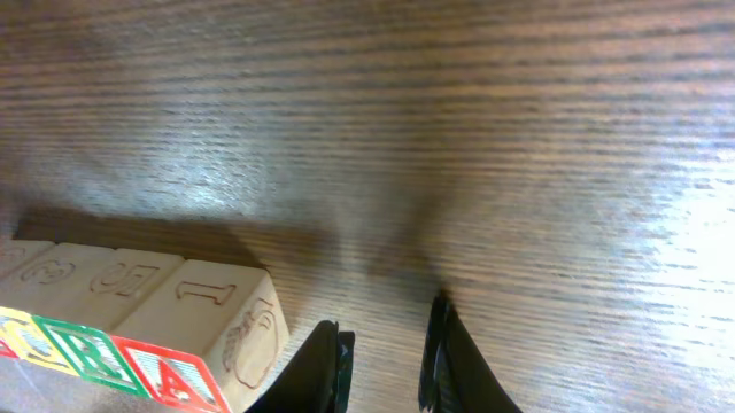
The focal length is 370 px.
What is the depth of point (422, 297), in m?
0.095
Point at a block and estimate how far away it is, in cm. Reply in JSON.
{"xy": [200, 340], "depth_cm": 9.0}
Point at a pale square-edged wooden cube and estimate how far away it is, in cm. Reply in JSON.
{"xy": [18, 251], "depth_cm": 13.2}
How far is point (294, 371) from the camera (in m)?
0.064
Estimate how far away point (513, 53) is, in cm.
6.1
